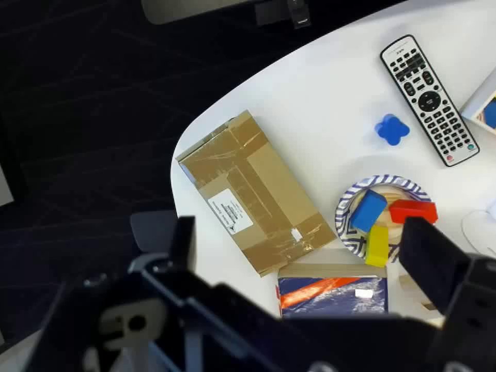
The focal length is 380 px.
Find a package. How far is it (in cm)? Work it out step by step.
Position in the image: (237, 172)
Edge pixels: (210, 133), (298, 257)
Span in the image = √((298 - 210)² + (257 - 133)²) = 152 px
Real span ≈ 25.7 cm
Distance from the camera = focal length × real span / span in the image = 380 × 25.7 / 152 = 64.2 cm
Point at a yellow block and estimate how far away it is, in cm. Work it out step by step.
Position in the image: (377, 252)
Edge pixels: (376, 266), (380, 225)
Span in the image = √((380 - 376)² + (266 - 225)²) = 41 px
Real span ≈ 6.8 cm
Distance from the camera = focal length × real span / span in the image = 380 × 6.8 / 41 = 63.0 cm
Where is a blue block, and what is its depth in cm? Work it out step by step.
Position in the image: (370, 207)
Edge pixels: (357, 228), (379, 193)
Span in the image = √((379 - 357)² + (228 - 193)²) = 41 px
Real span ≈ 6.5 cm
Distance from the camera = focal length × real span / span in the image = 380 × 6.5 / 41 = 60.2 cm
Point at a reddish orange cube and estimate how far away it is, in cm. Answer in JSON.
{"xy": [405, 208], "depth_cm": 58.7}
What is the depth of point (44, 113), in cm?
168.1
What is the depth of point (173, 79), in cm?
147.4
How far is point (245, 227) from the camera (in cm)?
65.8
